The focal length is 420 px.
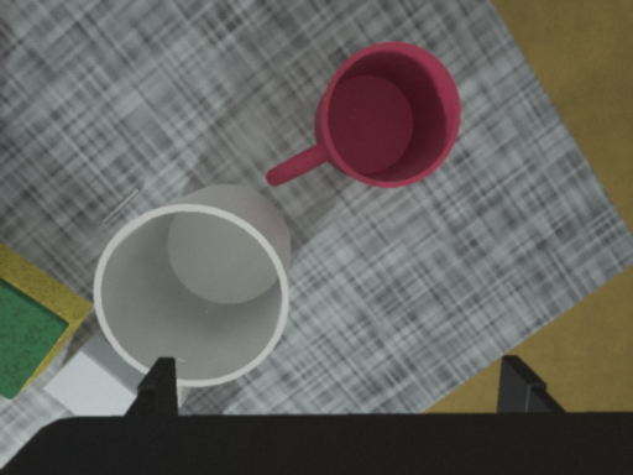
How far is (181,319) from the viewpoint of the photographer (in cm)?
24.7

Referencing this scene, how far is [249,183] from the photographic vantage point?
10.95 inches

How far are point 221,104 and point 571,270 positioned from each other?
0.272 meters

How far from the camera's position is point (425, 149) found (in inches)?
9.19

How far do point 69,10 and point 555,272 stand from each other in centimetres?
36.5

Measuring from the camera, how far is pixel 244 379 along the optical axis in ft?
1.009

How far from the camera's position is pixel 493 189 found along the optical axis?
288mm

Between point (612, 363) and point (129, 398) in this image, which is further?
point (612, 363)

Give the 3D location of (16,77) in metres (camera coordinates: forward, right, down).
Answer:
(0.257, -0.185, -0.099)

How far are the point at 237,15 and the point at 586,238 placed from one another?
282 mm

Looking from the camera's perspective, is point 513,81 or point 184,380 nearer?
point 184,380

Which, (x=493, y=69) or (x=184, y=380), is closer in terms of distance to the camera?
(x=184, y=380)

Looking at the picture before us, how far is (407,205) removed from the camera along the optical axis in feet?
0.941

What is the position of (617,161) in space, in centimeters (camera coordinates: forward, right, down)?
(110.3, 79.9, -20.2)

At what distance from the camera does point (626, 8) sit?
1024 mm

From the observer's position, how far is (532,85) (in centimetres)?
27.5

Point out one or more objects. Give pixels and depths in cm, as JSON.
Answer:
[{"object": "mug", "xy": [198, 285], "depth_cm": 28.7}]

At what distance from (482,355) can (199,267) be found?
0.218m
